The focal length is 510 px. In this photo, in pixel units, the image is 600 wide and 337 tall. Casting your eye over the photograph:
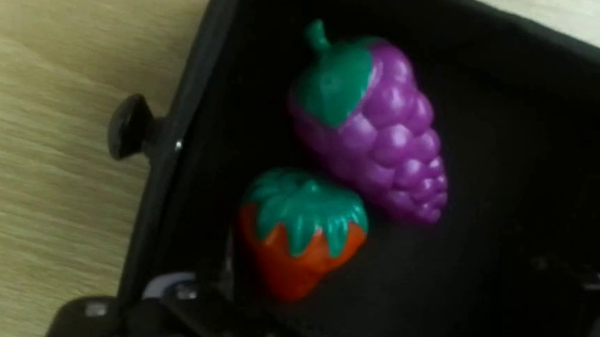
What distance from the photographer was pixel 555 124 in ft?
0.711

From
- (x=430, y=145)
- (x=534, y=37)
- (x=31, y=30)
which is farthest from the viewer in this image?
(x=31, y=30)

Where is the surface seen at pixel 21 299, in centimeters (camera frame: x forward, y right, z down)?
(20.8, -11.6, 5.5)

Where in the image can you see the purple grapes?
(382, 129)

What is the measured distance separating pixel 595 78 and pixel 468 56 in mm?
41

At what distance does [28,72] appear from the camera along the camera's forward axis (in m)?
0.199

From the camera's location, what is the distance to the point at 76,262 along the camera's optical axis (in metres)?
0.208

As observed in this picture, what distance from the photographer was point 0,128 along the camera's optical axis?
20.0cm

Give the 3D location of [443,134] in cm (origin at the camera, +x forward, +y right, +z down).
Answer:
(21.4, 5.9, -1.4)

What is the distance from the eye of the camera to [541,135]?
0.217 metres

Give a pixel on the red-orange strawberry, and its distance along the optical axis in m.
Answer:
(300,234), 0.163 m

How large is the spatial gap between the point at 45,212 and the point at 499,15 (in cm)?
18.1

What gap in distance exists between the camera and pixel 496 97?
0.214 meters

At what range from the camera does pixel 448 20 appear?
160 millimetres

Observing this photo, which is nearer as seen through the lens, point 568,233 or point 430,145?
point 430,145

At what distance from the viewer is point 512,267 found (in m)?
0.162

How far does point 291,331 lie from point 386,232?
5.04 inches

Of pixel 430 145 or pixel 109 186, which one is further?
pixel 109 186

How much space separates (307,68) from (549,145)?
116mm
